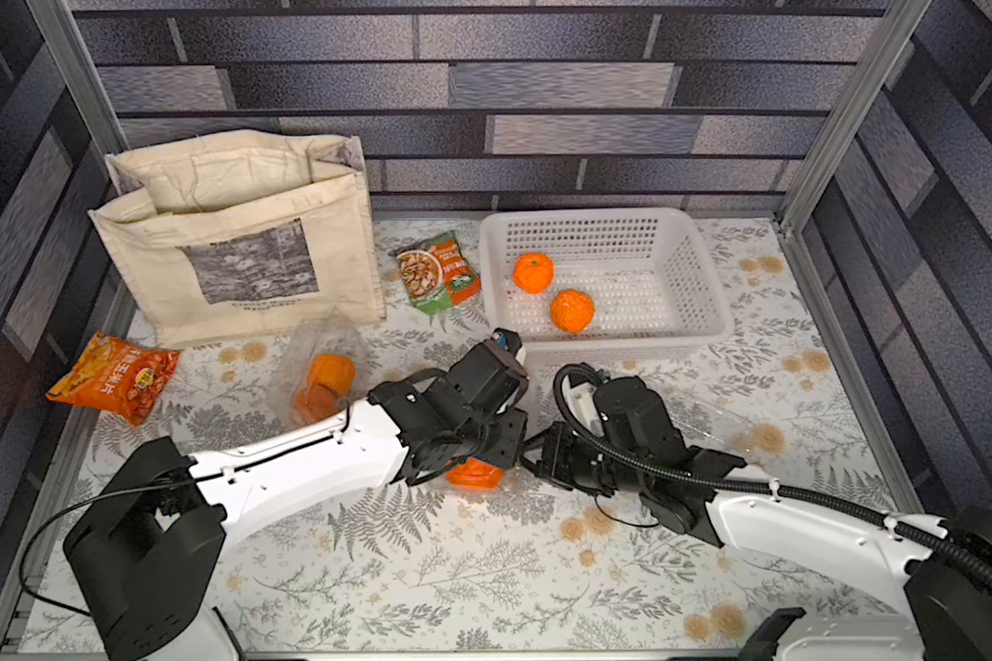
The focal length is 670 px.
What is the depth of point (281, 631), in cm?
80.4
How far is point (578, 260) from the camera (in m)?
1.135
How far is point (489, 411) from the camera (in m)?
0.666
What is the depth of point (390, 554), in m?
0.859
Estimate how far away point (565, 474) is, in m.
0.759
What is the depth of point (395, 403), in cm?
61.6
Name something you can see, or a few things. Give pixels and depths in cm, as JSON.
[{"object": "cream Monet canvas tote bag", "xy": [241, 233], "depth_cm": 88.4}, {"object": "green red snack packet", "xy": [436, 276], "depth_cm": 113.6}]
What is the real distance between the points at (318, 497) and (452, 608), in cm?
38.5
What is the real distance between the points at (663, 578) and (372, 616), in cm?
36.3
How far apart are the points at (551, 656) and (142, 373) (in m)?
0.673
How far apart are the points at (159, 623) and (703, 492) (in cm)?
46.5
